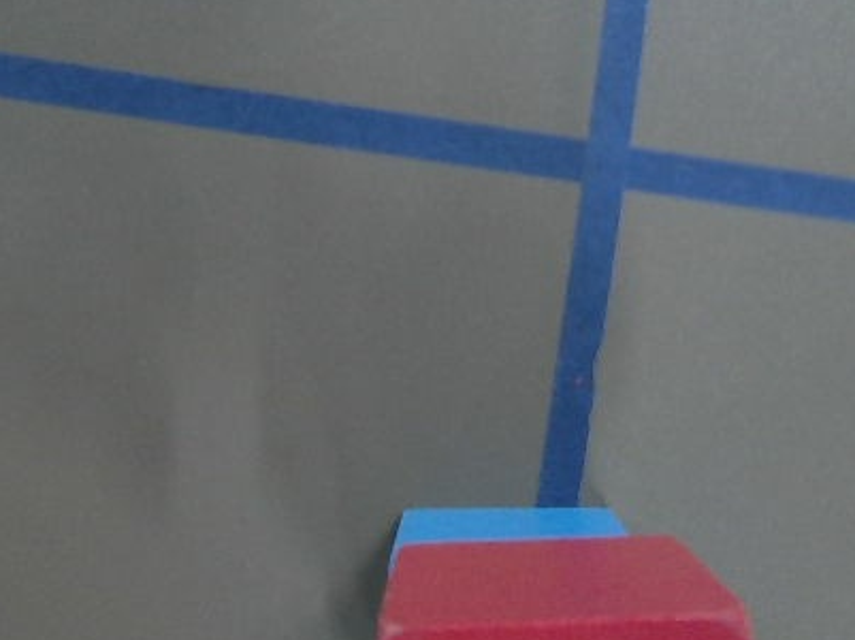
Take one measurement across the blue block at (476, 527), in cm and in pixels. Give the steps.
Real span: about 4.9 cm
Edges: (396, 538), (609, 509)
Apparent span = sqrt((609 - 396)^2 + (538 - 509)^2) = 215 px
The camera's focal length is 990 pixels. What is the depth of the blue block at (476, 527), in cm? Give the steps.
Depth = focal length * real span / apparent span = 990 * 4.9 / 215 = 22.6 cm
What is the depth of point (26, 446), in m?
0.228
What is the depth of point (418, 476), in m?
0.230
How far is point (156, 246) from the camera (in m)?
0.228
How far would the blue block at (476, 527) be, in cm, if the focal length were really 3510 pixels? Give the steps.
Depth = focal length * real span / apparent span = 3510 * 4.9 / 215 = 80.0 cm
